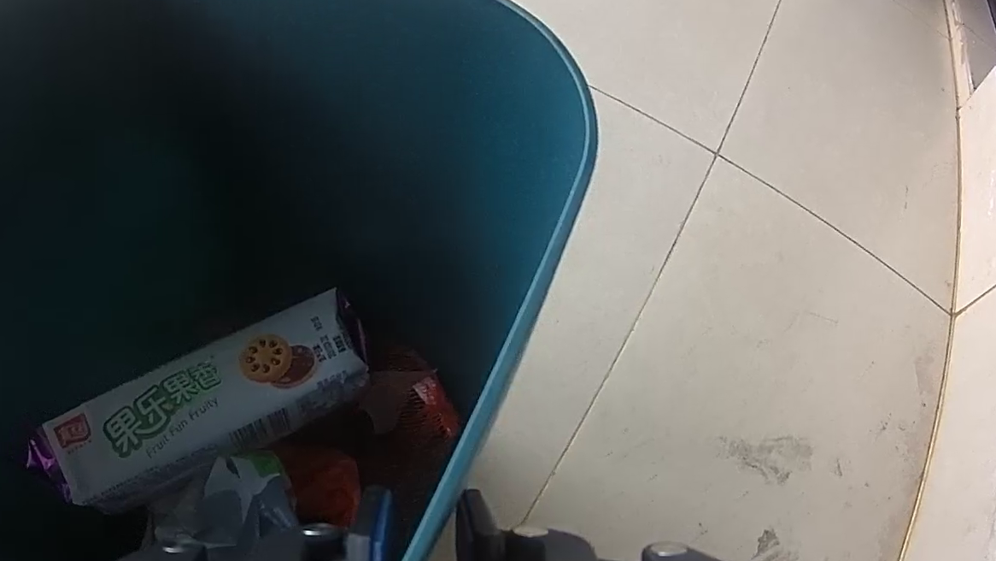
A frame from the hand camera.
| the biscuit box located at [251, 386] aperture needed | 4.9 cm |
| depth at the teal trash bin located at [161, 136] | 24.8 cm |
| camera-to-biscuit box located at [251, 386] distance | 28.6 cm |
